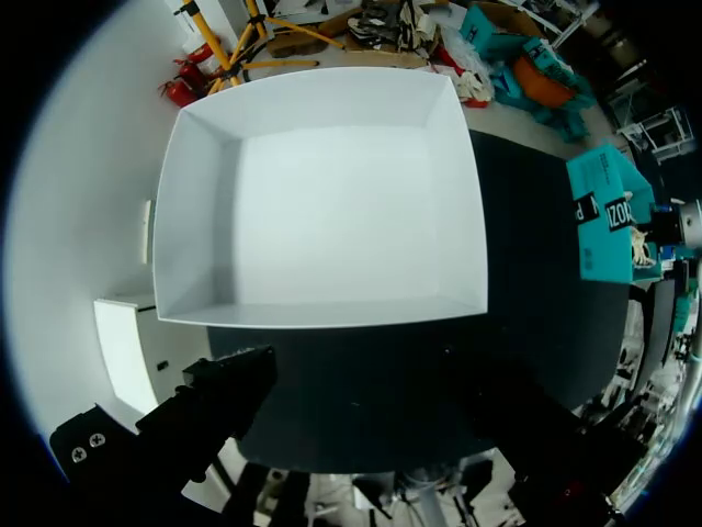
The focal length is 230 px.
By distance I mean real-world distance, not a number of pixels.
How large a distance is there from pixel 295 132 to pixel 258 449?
627 mm

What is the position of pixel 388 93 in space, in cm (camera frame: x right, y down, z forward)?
(4.5, -24.8, 25.8)

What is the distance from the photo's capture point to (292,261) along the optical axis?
34.6 centimetres

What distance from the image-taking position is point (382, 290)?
348 mm

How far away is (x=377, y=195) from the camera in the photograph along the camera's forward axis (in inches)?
13.57

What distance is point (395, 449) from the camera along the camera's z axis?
0.35m

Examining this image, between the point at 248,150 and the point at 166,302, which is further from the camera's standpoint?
the point at 248,150

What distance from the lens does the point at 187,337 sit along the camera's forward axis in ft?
1.34

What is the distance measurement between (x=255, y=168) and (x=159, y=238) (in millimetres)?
199

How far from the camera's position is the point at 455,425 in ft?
1.15

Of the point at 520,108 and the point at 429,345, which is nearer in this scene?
the point at 429,345

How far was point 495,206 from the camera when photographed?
0.34 metres

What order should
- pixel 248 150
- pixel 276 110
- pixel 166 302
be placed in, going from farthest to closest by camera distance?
pixel 248 150, pixel 276 110, pixel 166 302

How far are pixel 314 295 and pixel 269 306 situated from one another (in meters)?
0.07

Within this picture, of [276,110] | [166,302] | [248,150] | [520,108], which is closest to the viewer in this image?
[166,302]

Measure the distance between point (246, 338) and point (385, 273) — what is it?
25.2 centimetres

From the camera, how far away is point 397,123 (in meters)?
0.33

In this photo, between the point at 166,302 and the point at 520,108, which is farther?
the point at 520,108

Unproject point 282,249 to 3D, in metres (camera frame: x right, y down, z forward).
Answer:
(-0.115, -0.030, 0.345)

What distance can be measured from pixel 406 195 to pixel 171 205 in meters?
0.35

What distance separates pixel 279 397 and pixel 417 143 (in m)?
0.50

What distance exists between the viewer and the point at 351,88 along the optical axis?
0.807 feet

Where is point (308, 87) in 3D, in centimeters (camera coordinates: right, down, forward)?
(-6.5, -24.5, 23.6)
